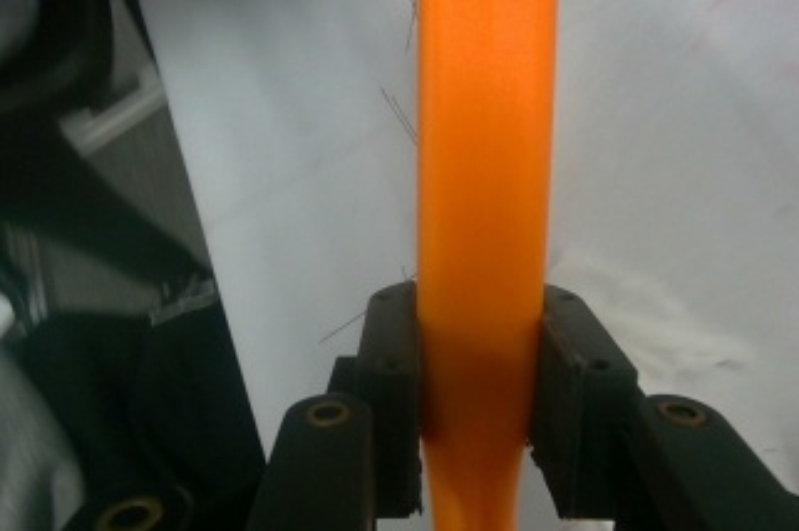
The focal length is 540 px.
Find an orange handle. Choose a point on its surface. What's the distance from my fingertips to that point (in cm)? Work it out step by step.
Where the fingertips would meet: pixel (466, 328), depth ≈ 11.2 cm
Orange handle: pixel (487, 38), depth ≈ 8.0 cm
Forward = object depth - fingertip depth = 8.0 - 11.2 = -3.2 cm
Right of the fingertips ≈ 0.1 cm
Down from the fingertips ≈ -4.5 cm
Straight-line distance = sqrt(forward^2 + right^2 + down^2) = sqrt((-3.2)^2 + 0.1^2 + (-4.5)^2) = 5.5 cm
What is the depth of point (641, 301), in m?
0.169
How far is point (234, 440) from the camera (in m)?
0.290
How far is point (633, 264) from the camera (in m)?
0.172
